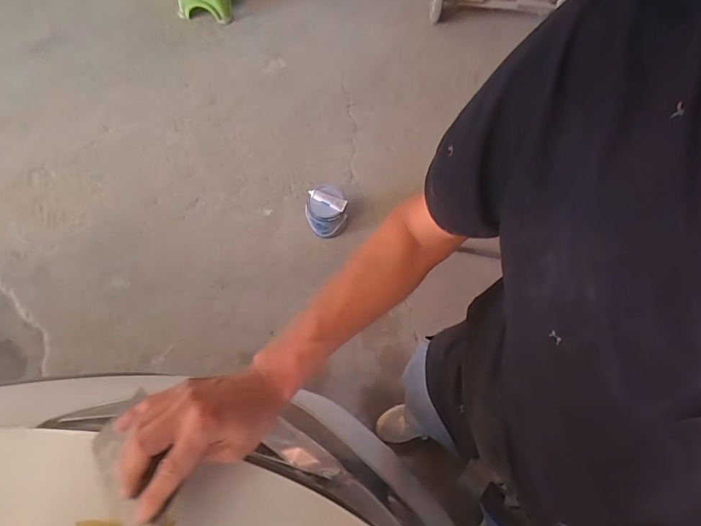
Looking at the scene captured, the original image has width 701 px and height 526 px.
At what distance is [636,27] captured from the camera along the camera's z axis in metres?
0.226

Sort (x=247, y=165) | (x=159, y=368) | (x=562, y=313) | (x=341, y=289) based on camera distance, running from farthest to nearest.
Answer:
(x=247, y=165), (x=159, y=368), (x=341, y=289), (x=562, y=313)

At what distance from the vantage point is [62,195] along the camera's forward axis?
1.854m

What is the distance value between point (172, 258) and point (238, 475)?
5.088ft

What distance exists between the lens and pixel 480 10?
2482 millimetres

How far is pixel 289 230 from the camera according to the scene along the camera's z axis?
1.918 m

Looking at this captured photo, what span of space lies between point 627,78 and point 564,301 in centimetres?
14.2

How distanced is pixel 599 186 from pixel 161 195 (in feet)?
6.291

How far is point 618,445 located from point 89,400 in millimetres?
694

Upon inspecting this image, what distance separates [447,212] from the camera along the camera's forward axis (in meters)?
0.402

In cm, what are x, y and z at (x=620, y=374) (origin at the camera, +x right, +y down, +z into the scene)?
(17.1, 7.1, 26.3)

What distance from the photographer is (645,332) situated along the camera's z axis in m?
0.241

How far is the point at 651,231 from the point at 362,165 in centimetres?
181.5

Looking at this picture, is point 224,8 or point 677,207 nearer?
point 677,207

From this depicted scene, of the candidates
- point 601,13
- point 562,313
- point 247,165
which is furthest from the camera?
point 247,165

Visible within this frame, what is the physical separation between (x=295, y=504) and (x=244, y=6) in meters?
2.593

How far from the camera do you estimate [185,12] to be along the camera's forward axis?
2208 millimetres

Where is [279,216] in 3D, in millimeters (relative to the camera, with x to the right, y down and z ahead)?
(-317, -208, 1884)

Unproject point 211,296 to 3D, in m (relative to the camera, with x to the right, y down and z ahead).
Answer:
(-0.541, 0.132, 1.640)

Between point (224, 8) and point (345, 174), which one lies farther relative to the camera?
point (224, 8)

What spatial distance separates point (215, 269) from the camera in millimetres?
1846

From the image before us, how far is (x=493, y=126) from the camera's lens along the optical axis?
0.324 meters

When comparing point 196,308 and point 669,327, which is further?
point 196,308
